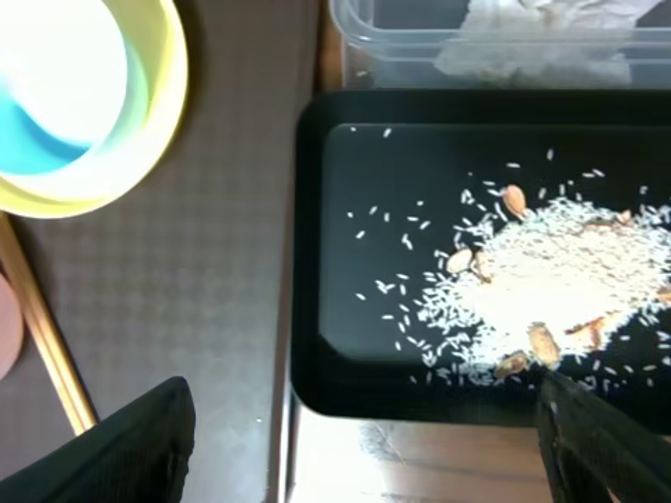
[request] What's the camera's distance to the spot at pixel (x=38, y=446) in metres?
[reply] roughly 0.327 meters
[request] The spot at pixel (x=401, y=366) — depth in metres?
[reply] roughly 0.293 meters
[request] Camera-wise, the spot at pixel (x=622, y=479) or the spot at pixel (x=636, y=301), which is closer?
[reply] the spot at pixel (x=622, y=479)
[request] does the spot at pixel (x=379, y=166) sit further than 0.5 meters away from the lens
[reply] no
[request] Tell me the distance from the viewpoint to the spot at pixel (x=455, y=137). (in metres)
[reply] roughly 0.284 meters
